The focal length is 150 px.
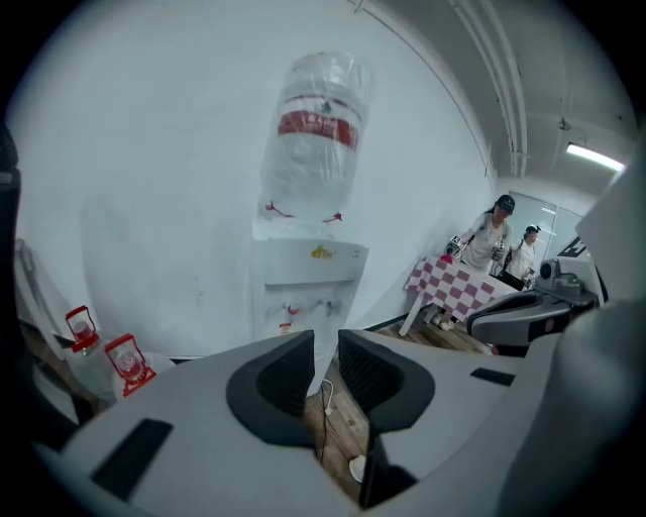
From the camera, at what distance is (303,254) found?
0.303 m

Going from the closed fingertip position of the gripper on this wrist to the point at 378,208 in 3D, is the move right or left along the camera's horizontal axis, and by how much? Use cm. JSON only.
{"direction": "right", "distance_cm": 26.0}

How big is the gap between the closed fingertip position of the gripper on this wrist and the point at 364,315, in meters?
1.060

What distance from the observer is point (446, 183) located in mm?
907

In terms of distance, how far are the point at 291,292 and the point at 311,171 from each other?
27.0 cm

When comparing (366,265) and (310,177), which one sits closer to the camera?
(310,177)

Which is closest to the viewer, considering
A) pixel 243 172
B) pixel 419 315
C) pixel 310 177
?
pixel 310 177

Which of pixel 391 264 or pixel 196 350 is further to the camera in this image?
pixel 391 264

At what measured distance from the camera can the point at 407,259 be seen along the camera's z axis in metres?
1.006

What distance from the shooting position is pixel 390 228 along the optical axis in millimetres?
807

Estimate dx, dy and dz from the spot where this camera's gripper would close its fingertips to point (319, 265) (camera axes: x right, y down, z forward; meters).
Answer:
(-0.018, -0.038, 0.222)

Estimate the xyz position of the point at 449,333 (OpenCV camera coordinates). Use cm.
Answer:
(138.7, 84.0, 129.8)

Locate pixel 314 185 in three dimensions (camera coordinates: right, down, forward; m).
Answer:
(-0.021, -0.161, 0.318)

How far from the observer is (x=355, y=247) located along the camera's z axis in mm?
364

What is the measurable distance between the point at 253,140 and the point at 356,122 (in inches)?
12.02

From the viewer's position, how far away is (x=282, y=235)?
0.931 ft

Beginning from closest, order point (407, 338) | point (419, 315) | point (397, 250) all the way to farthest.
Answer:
1. point (397, 250)
2. point (407, 338)
3. point (419, 315)

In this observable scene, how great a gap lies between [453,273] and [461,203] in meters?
0.854

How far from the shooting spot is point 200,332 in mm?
521

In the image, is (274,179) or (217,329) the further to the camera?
(217,329)

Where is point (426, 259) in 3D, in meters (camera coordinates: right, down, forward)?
(0.775, 0.008, 1.028)

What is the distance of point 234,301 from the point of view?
550 mm

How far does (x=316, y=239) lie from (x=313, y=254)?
32 mm

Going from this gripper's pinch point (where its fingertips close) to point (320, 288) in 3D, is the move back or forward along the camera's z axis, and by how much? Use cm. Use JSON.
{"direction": "forward", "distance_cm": 27.0}

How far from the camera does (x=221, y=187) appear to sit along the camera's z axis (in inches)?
15.14

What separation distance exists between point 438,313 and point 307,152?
79.17 inches

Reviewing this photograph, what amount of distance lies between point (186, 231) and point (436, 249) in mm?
1642
